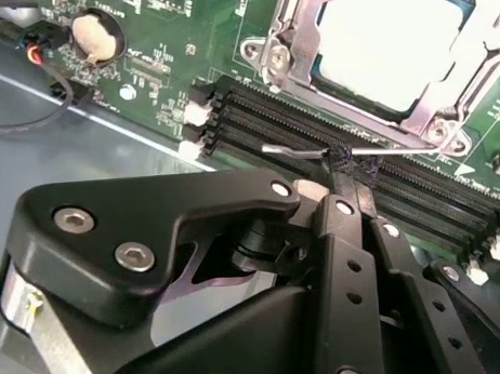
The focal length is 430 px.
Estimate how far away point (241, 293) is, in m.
0.173
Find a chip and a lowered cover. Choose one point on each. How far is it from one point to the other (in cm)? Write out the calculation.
Chip: at (391, 30), depth ≈ 14.8 cm
Lowered cover: at (293, 4), depth ≈ 15.3 cm
Difference across the image ≈ 3.6 cm
Depth difference = 15.3 − 14.8 = 0.5 cm
Distance = √(difference across the image² + depth difference²) = √(3.6² + 0.5²) = 3.6 cm
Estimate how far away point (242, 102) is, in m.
0.187
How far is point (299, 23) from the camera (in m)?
0.156
